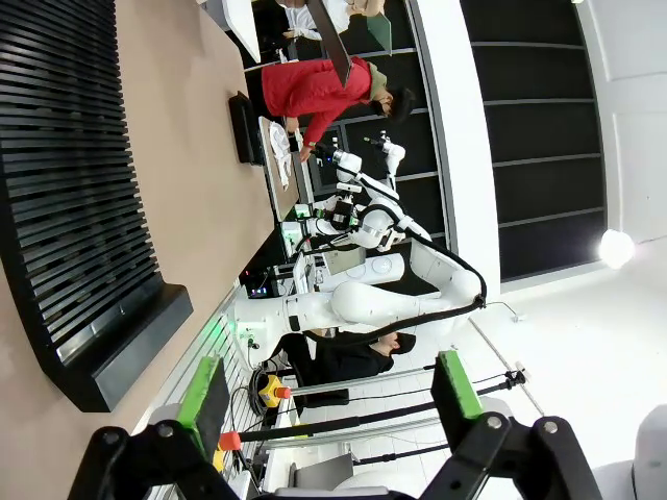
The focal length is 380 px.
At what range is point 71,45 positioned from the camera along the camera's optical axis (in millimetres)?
216

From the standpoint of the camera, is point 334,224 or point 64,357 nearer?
point 64,357

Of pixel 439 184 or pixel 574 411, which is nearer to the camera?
pixel 574 411

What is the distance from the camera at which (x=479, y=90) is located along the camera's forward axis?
14.309 feet

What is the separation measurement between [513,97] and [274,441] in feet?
16.783

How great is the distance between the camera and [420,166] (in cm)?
497.9

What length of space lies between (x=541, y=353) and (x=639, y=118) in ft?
11.343

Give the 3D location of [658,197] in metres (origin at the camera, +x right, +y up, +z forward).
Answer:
(4.401, 0.789, 3.699)

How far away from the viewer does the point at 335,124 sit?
4.846 m

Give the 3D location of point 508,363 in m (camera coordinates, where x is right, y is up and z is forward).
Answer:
(1.903, -1.169, 3.699)

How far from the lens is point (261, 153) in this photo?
3.394 ft

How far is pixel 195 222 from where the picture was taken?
1.752 feet

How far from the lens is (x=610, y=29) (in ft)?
11.452

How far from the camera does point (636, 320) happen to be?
361.5 cm

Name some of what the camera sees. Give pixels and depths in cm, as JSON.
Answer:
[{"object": "rack", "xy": [73, 188], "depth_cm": 22.8}, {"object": "tray", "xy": [245, 129], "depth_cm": 86.2}]

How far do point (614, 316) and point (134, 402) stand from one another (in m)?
5.249

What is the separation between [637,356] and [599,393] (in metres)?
0.822

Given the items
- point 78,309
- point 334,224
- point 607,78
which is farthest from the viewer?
point 607,78
